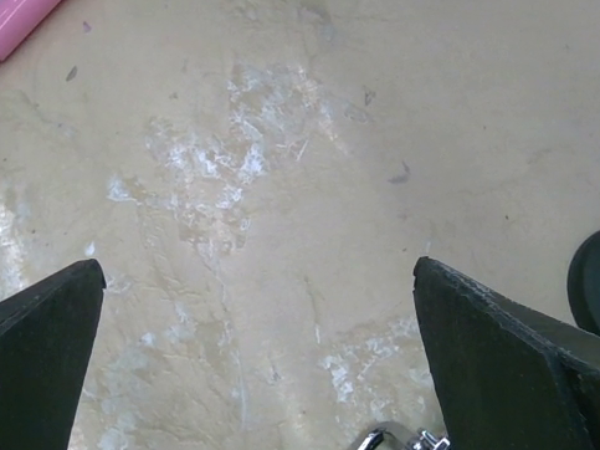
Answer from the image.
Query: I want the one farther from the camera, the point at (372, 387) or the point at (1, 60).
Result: Given the point at (372, 387) and the point at (1, 60), the farther one from the lens is the point at (1, 60).
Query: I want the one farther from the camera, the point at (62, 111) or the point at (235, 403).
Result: Given the point at (62, 111) and the point at (235, 403), the farther one from the lens is the point at (62, 111).
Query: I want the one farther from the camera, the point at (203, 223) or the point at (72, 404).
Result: Given the point at (203, 223) and the point at (72, 404), the farther one from the lens is the point at (203, 223).
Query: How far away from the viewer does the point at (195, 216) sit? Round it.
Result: Seen from the camera, the point at (195, 216) lies at a depth of 15 in.
